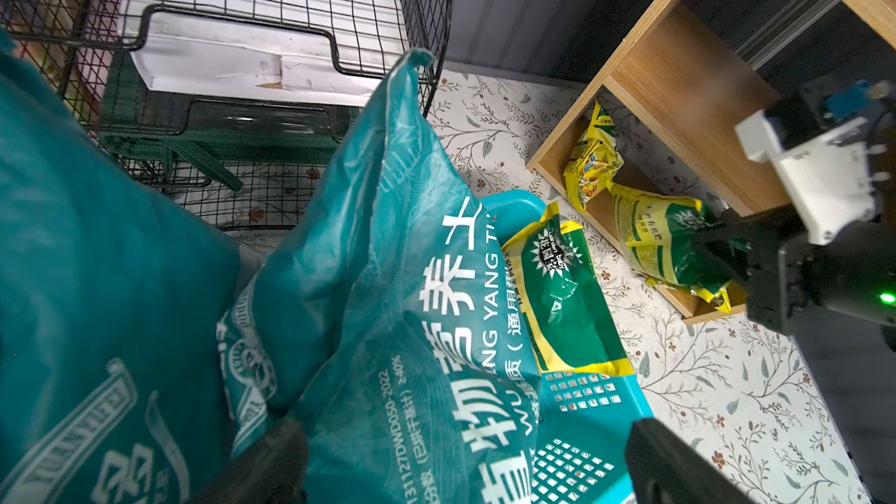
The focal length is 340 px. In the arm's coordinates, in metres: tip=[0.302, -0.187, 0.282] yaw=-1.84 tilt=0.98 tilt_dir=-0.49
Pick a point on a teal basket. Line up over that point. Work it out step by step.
Teal basket: pixel (593, 406)
Spot straight below the gripper: (426, 434)
Error right in the image ≈ 0.205 m
Error up in the image ≈ 0.020 m
Image right, in the arm's axes = (cos(yaw), sin(yaw)) = (cos(-1.84), sin(-1.84)) = (-0.266, -0.964)
Image up, in the arm's axes = (-sin(yaw), cos(yaw)) = (0.964, -0.266)
Move = error right × image right + error up × image up = 0.205 × (-0.266, -0.964) + 0.020 × (0.964, -0.266) = (-0.035, -0.203) m
Goal = tip + move = (0.302, -0.187) + (-0.035, -0.203) = (0.267, -0.390) m
Length of the move = √((-0.035)² + (-0.203)²) = 0.206 m
Lined up already (within 0.02 m)? 0.206 ≥ 0.02, so no
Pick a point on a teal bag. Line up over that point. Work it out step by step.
Teal bag: pixel (372, 322)
Spot straight below the gripper: (426, 434)
Error right in the image ≈ -0.025 m
Error up in the image ≈ 0.041 m
Image right, in the arm's axes = (cos(yaw), sin(yaw)) = (cos(-1.84), sin(-1.84)) = (-0.266, -0.964)
Image up, in the arm's axes = (-sin(yaw), cos(yaw)) = (0.964, -0.266)
Move = error right × image right + error up × image up = -0.025 × (-0.266, -0.964) + 0.041 × (0.964, -0.266) = (0.046, 0.013) m
Goal = tip + move = (0.302, -0.187) + (0.046, 0.013) = (0.348, -0.174) m
Length of the move = √(0.046² + 0.013²) = 0.048 m
Lined up already (within 0.02 m)? 0.048 ≥ 0.02, so no
